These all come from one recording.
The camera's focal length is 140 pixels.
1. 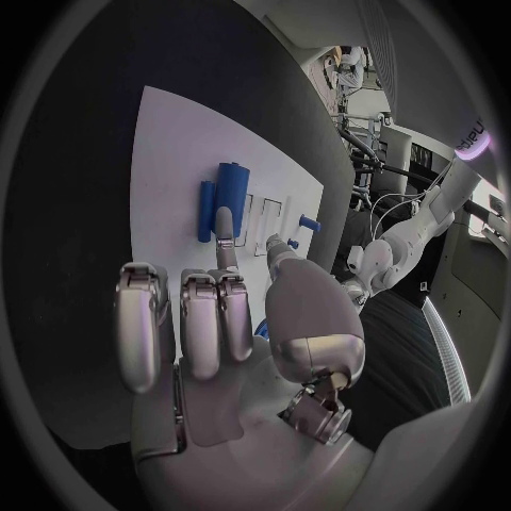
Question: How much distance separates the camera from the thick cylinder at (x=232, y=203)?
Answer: 5.4 in

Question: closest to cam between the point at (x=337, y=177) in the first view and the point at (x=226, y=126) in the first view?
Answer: the point at (x=226, y=126) in the first view

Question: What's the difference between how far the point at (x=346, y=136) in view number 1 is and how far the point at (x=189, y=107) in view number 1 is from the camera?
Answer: 20.2 in

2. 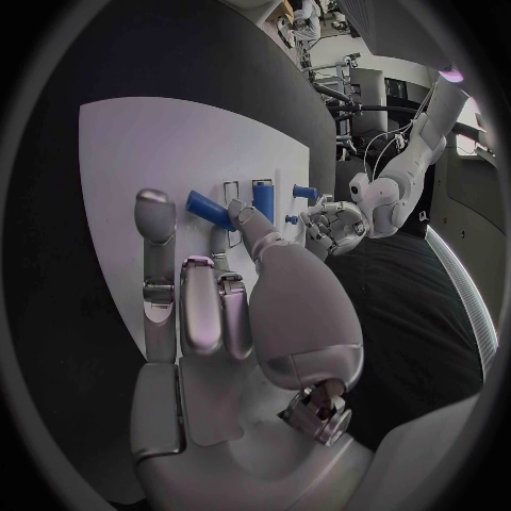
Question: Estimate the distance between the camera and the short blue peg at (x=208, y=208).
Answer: 4.5 in

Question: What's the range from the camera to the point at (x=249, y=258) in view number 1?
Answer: 8.8 in

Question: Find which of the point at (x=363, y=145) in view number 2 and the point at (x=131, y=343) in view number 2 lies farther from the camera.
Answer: the point at (x=363, y=145) in view number 2

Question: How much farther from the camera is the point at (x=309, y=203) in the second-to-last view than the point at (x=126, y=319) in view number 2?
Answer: 8.3 in

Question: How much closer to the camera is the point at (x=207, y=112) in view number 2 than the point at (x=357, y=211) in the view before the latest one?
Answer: 40.0 in

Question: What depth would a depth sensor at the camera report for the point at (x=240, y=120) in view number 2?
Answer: 5.4 in

